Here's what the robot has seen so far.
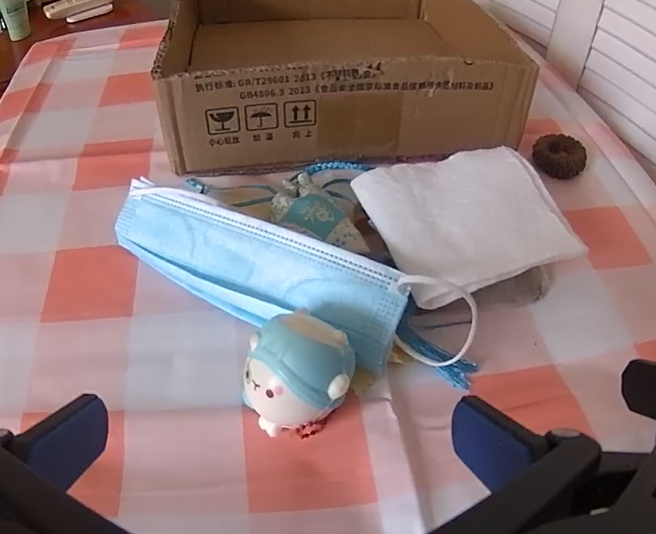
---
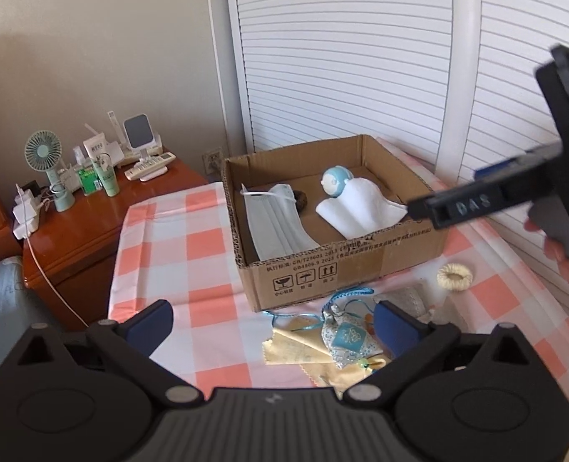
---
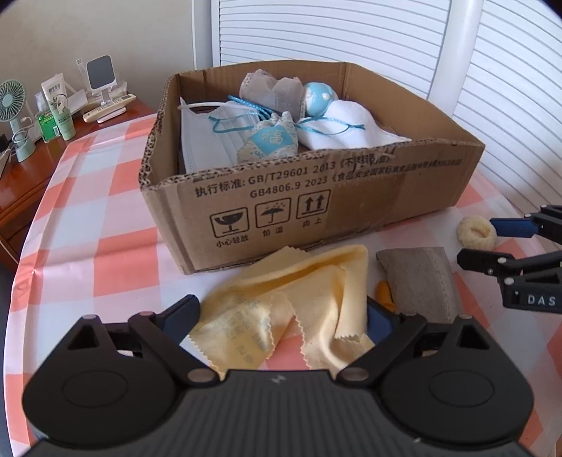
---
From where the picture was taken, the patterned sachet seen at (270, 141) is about 19.9 centimeters away.
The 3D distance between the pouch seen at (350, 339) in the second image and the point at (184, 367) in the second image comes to 17.3 centimeters.
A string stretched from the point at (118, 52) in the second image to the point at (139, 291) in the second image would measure 76.7 centimeters.
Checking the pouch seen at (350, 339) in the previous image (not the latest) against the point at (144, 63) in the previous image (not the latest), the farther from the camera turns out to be the point at (144, 63) in the previous image (not the latest).
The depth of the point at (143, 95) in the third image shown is 72.1 centimeters.
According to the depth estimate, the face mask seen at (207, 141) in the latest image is 22.3 centimeters from the camera.
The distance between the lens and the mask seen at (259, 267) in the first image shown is 26.3 centimeters.
